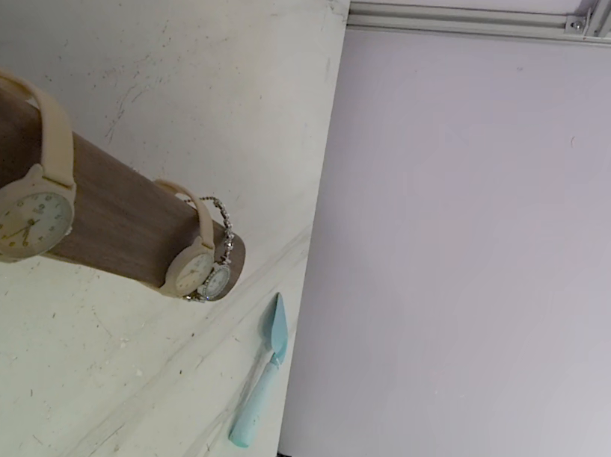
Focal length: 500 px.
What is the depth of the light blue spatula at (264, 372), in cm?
61.1
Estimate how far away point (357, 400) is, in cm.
85.3
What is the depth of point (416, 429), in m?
0.832
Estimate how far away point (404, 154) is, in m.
0.855
